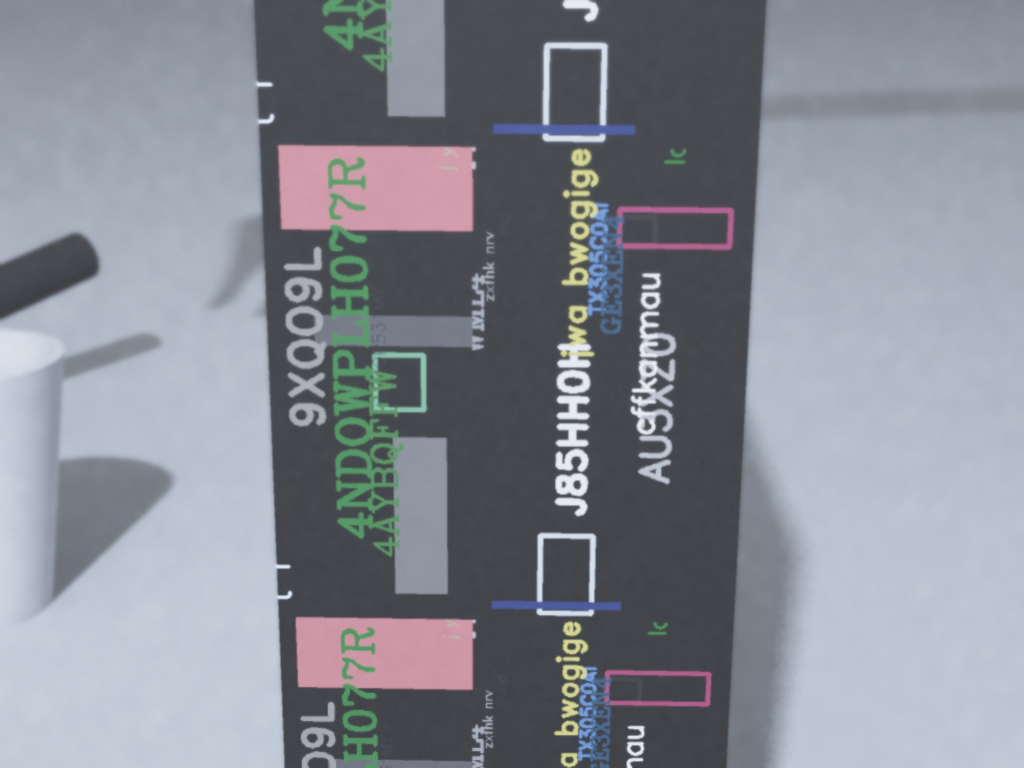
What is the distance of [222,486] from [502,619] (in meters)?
0.427

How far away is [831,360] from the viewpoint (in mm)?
774

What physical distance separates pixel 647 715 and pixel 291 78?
87mm

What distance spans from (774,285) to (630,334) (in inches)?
30.09

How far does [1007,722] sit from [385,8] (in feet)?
1.084

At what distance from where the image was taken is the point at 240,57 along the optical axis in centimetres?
227.9

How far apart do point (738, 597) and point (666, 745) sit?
320 millimetres

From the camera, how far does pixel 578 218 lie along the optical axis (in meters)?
0.174

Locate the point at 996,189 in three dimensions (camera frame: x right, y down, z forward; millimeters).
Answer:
(386, -155, 1250)

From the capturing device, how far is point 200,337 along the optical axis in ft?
2.649

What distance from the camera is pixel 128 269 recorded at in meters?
0.956

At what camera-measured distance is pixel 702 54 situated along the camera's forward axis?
6.65 inches

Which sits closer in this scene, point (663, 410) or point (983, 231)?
point (663, 410)

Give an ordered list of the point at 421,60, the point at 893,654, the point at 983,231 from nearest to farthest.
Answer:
1. the point at 421,60
2. the point at 893,654
3. the point at 983,231

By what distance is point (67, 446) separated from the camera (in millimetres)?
644

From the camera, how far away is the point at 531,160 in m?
0.173

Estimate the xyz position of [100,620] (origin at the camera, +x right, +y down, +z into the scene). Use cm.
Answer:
(-12.8, 7.4, 48.8)

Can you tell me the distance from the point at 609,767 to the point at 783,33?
2.714m

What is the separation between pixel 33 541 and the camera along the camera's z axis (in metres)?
0.481

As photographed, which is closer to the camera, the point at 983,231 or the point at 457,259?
the point at 457,259

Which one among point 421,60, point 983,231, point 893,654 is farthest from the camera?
point 983,231

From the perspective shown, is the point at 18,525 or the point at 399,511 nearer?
the point at 399,511

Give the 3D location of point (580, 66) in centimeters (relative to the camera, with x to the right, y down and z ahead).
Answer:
(0.7, -3.4, 17.0)
